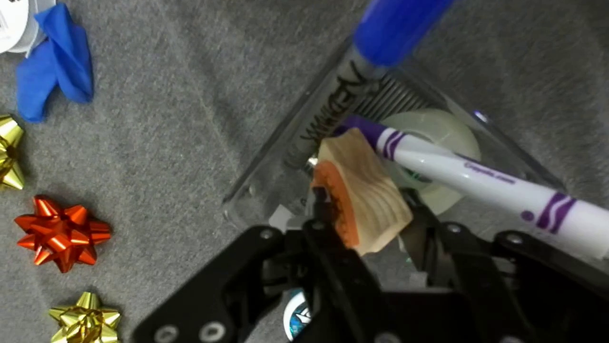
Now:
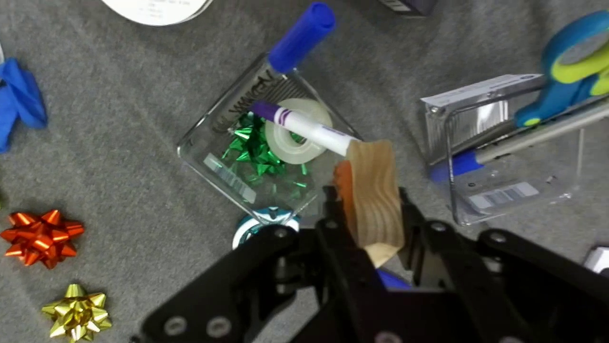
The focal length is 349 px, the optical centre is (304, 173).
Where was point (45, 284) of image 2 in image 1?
[60, 281]
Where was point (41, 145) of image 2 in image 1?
[81, 123]
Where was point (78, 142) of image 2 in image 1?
[124, 130]
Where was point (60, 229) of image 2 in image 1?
[82, 230]
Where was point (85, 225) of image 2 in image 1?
[115, 230]
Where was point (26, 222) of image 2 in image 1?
[47, 212]
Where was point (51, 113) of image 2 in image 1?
[99, 86]
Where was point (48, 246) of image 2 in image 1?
[65, 246]
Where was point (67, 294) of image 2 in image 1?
[79, 303]
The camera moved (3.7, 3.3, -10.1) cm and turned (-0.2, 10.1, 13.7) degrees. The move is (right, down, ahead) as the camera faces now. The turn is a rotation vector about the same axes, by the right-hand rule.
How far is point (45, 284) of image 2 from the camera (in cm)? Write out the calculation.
Same point in image 1: (60, 281)
Lens distortion: small
Without the rotation = (60, 281) rotated by (0.2, -10.1, -13.7) degrees = (-4, 367)
Disparity in y = 367 - 284 = 83 px
Pixels from centre = 367 - 173 = 194 px
Depth = (focal length * move down - pixels from centre * move ahead) / disparity = (349 * 3.3 - 194 * (-10.1)) / 83 = (1151.7 - (-1959.4)) / 83 = 3111.1 / 83 = 37.5 cm
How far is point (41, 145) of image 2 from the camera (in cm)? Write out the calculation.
Same point in image 1: (81, 123)
Lens distortion: small
Without the rotation = (81, 123) rotated by (0.2, -10.1, -13.7) degrees = (-24, 185)
Disparity in x = -24 - 41 = -65 px
Pixels from centre = -24 - 304 = -328 px
Depth = (focal length * move right - pixels from centre * move ahead) / disparity = (349 * 3.7 - (-328) * (-10.1)) / (-65) = (1291.3 - 3312.8) / (-65) = -2021.5 / (-65) = 31.1 cm
